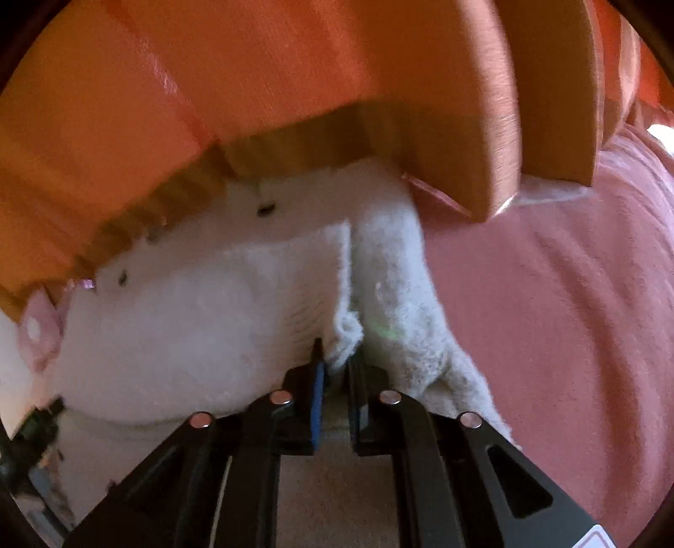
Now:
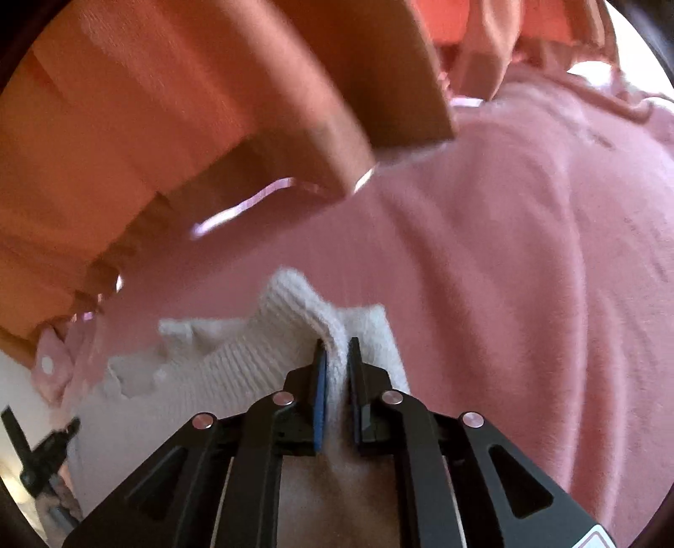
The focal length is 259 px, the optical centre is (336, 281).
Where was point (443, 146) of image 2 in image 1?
[585, 191]
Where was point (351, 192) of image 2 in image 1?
[492, 214]
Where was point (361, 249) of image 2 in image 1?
[527, 293]
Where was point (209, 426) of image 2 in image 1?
on the gripper
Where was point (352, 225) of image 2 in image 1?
[509, 258]
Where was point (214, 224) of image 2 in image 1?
hidden
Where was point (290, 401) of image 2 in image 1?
on the gripper
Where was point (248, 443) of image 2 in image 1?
on the gripper
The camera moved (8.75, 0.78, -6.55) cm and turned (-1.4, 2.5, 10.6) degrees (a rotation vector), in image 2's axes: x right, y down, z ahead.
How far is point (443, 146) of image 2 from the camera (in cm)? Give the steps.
In image 1: (585, 191)
Lens distortion: too large to triangulate
Depth by eye ≈ 21.2 cm
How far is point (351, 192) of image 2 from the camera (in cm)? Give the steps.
In image 1: (492, 214)
Lens distortion: too large to triangulate
Depth by eye ≈ 23.2 cm
